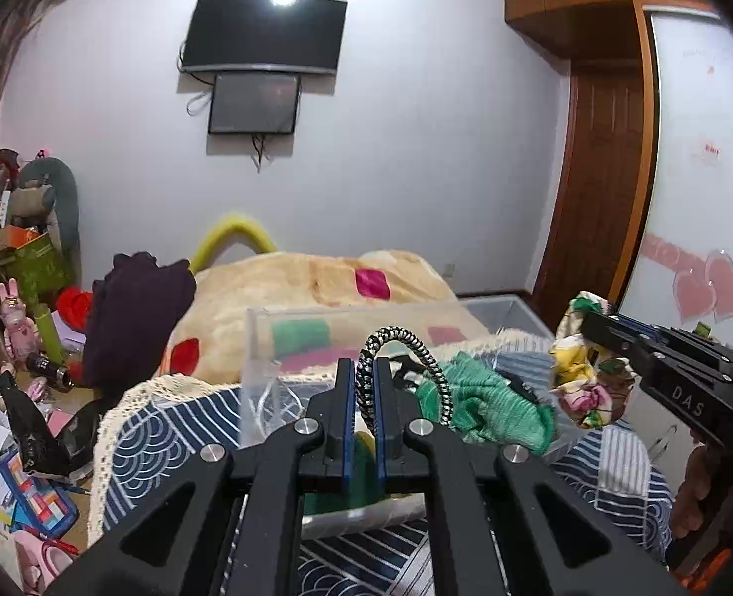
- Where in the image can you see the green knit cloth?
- (484, 402)
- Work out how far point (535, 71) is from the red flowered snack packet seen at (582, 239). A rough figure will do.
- no red flowered snack packet in this image
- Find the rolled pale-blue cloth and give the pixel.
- rolled pale-blue cloth not visible
